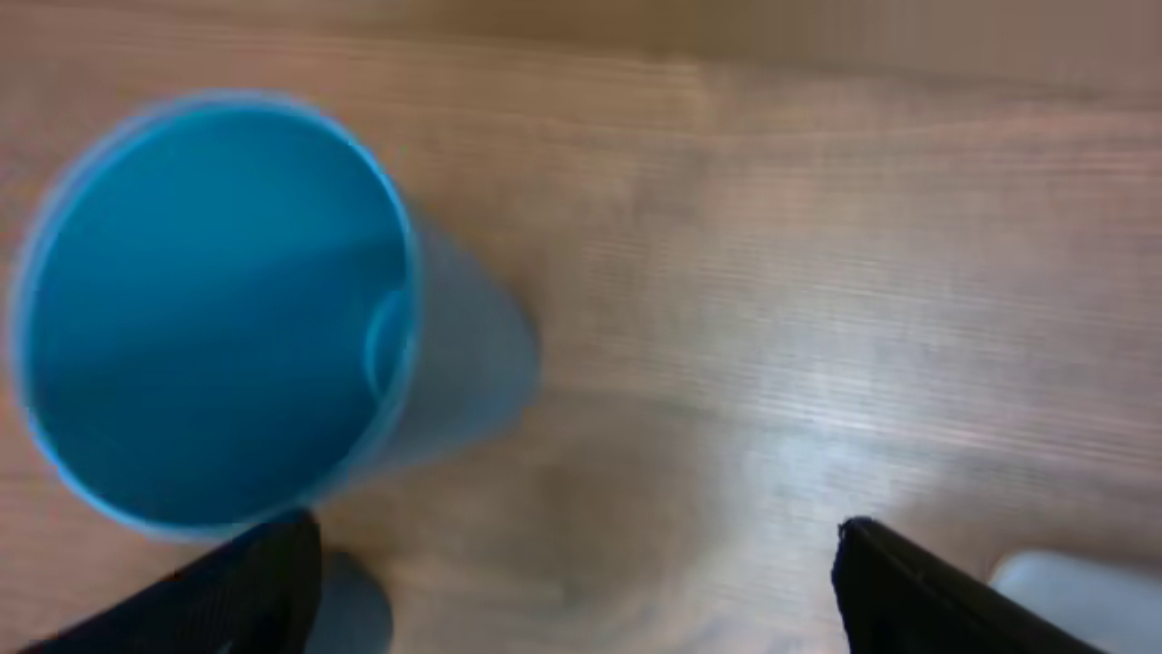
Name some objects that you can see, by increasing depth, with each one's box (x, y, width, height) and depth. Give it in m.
- blue cup: [13, 93, 524, 443], 0.178 m
- white plastic object: [991, 550, 171, 104], 0.237 m

